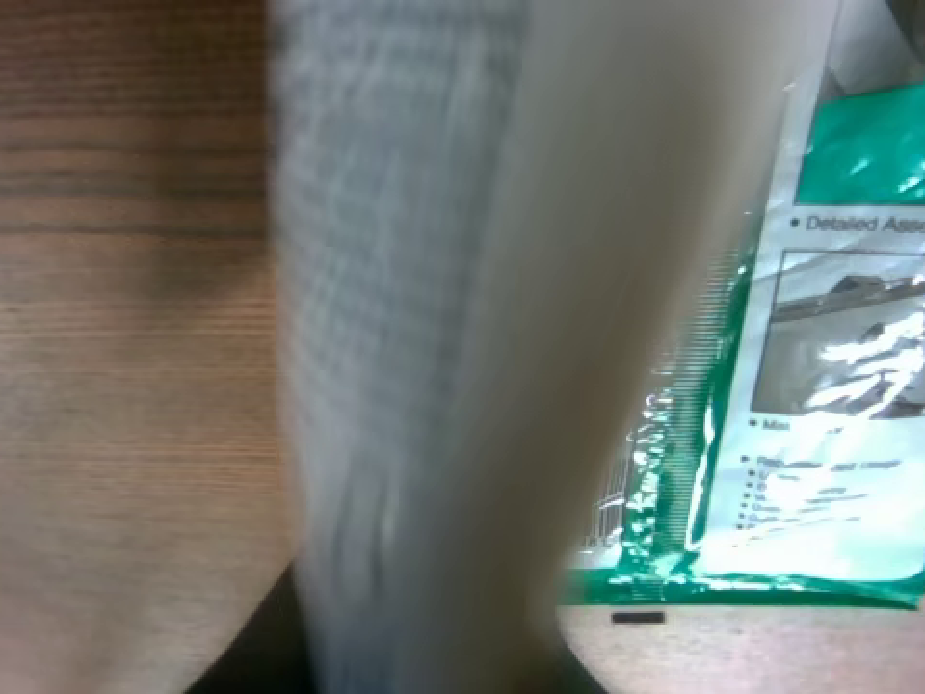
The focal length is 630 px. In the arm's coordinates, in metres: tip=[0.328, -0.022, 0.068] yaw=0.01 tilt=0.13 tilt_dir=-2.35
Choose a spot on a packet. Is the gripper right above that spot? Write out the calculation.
Packet: pixel (819, 425)
Going straight down, the gripper lands at: (417, 372)
Error right in the picture ≈ 0.093 m
Error up in the picture ≈ -0.009 m
Picture right, in the arm's axes = (cos(yaw), sin(yaw)) = (cos(0.01), sin(0.01)) = (1.000, 0.010)
Picture up, in the arm's axes = (-sin(yaw), cos(yaw)) = (-0.010, 1.000)
Move = error right × picture right + error up × picture up = 0.093 × (1.000, 0.010) + (-0.009) × (-0.010, 1.000) = (0.093, -0.008) m
Target = tip + move = (0.328, -0.022) + (0.093, -0.008) = (0.421, -0.030) m
Distance to move = √(0.093² + (-0.008)²) = 0.093 m
Lined up (within 0.02 m)? 0.093 ≥ 0.02, so no
